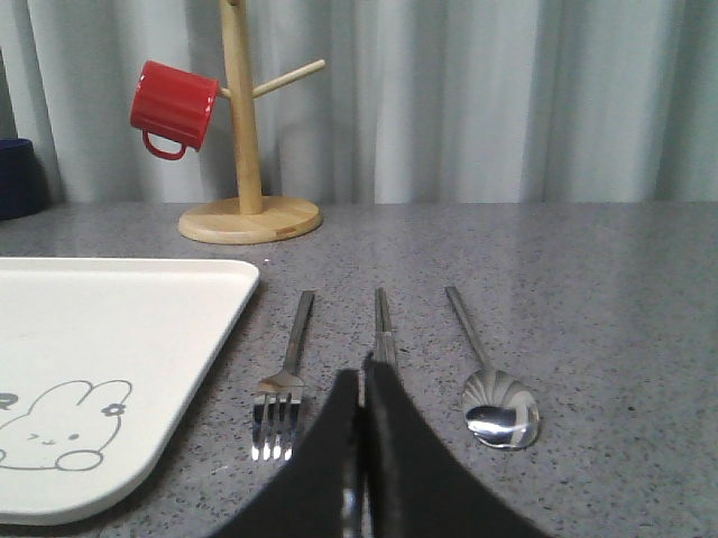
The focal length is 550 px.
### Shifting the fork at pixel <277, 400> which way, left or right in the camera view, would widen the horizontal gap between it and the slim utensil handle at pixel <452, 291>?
left

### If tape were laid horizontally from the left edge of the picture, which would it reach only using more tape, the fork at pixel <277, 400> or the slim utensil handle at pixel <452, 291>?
the slim utensil handle

